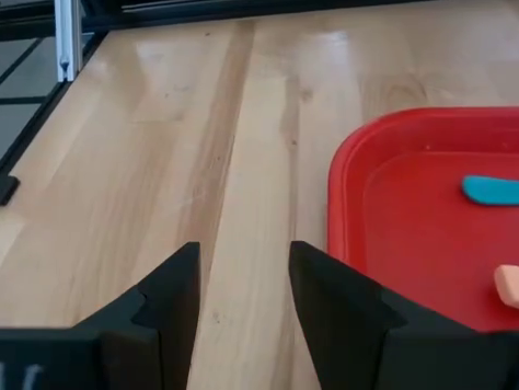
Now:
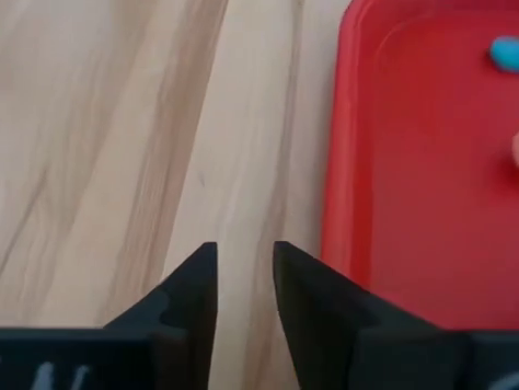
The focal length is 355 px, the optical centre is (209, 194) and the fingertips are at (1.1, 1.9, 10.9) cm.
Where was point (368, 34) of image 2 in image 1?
[354, 173]
